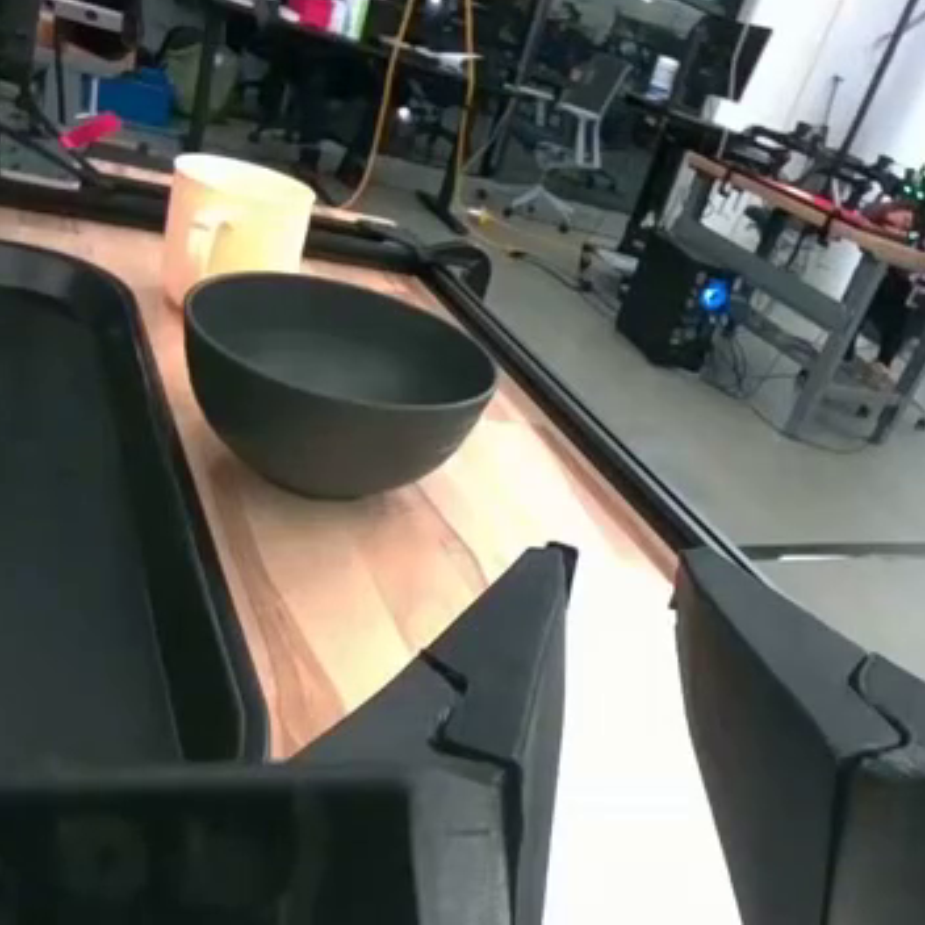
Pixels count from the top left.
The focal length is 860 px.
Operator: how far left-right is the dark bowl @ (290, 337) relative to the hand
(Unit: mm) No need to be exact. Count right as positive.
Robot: -154
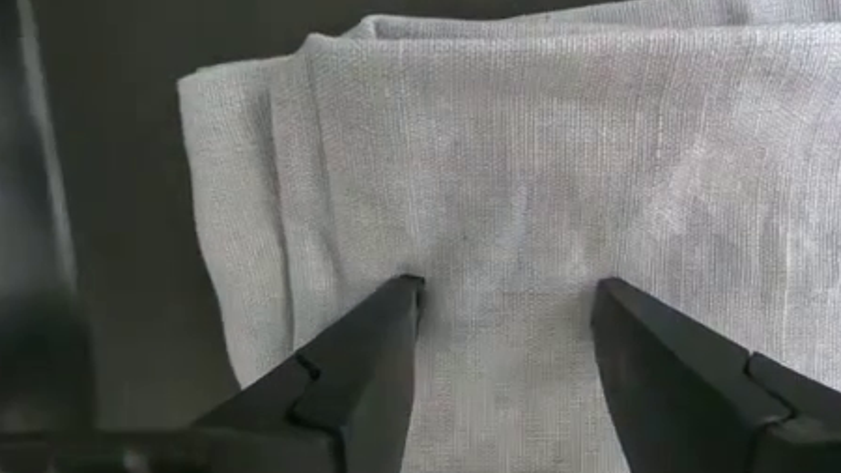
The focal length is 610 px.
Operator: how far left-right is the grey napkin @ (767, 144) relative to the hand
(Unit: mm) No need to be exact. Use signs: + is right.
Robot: 43
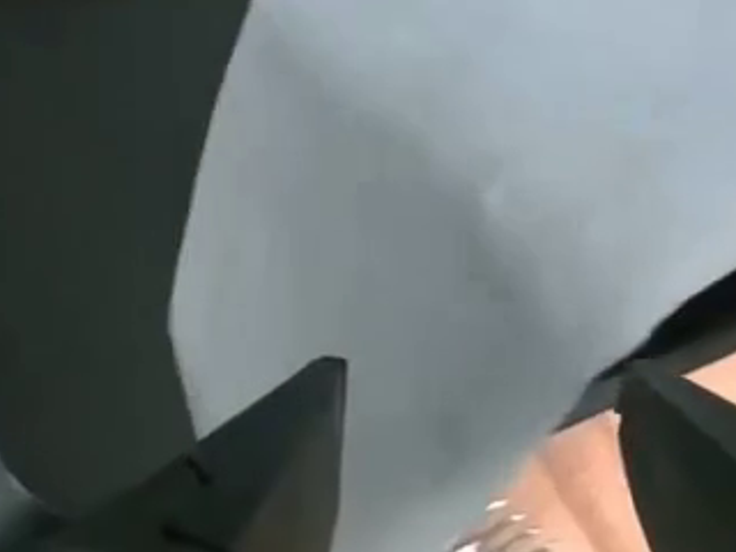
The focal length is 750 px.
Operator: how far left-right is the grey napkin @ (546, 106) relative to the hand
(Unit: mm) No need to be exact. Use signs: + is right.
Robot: 19
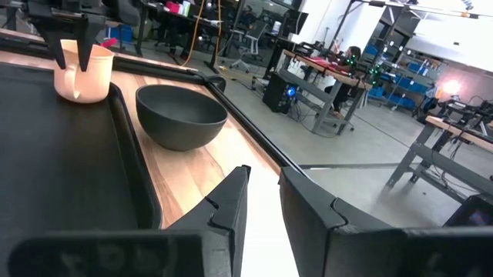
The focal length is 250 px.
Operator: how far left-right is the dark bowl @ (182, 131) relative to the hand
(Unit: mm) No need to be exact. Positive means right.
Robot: -100
